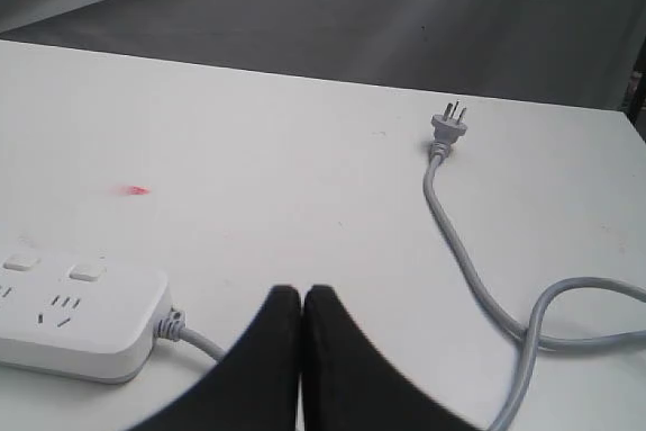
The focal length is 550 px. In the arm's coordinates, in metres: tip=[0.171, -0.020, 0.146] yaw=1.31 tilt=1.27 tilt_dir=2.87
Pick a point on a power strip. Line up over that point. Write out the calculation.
Power strip: at (54, 312)
Where the gripper would land: below the picture
Error right in the picture: about -0.123 m
Error up in the picture: about 0.128 m
Picture right, in the arm's axes = (cos(yaw), sin(yaw)) = (cos(1.31), sin(1.31)) = (0.258, 0.966)
Picture up, in the arm's axes = (-sin(yaw), cos(yaw)) = (-0.966, 0.258)
Move = error right * picture right + error up * picture up = -0.123 * (0.258, 0.966) + 0.128 * (-0.966, 0.258) = (-0.155, -0.086) m
New position = tip + move = (0.171, -0.020) + (-0.155, -0.086) = (0.016, -0.106) m
Length of the move = sqrt((-0.155)^2 + (-0.086)^2) = 0.177 m
Lined up before moving (within 0.02 m)? 0.177 >= 0.02, so no
